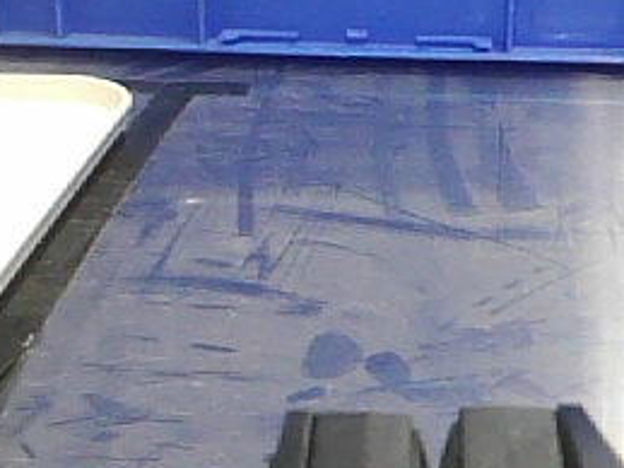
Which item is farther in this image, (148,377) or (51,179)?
(51,179)

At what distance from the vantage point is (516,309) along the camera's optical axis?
32.3cm

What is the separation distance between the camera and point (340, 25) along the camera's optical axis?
0.534 m

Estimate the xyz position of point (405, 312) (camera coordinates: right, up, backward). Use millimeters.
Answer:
(25, -21, -324)

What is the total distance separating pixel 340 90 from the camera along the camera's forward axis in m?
0.505

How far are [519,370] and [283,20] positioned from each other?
0.282 m

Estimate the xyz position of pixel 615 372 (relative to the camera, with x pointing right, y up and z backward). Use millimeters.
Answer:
(76, -35, -296)

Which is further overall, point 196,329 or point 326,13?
point 326,13

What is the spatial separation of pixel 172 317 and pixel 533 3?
263mm

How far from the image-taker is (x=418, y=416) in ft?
0.923

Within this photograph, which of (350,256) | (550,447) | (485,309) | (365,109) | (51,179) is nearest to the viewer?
(550,447)

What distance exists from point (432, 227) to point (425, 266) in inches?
1.00

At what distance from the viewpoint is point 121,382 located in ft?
0.987

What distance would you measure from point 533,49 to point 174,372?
281mm

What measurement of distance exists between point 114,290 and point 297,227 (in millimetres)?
62

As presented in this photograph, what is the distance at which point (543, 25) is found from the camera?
0.520m

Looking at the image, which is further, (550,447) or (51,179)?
(51,179)

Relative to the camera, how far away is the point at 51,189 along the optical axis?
1.275 ft

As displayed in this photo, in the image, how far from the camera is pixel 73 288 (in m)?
0.343

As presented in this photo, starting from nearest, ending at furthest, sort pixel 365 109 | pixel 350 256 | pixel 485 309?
pixel 485 309 → pixel 350 256 → pixel 365 109

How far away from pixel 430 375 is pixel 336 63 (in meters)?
0.266

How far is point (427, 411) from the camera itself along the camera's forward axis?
0.282 m

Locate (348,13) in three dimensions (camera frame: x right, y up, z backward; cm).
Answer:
(1.6, 9.9, -53.2)
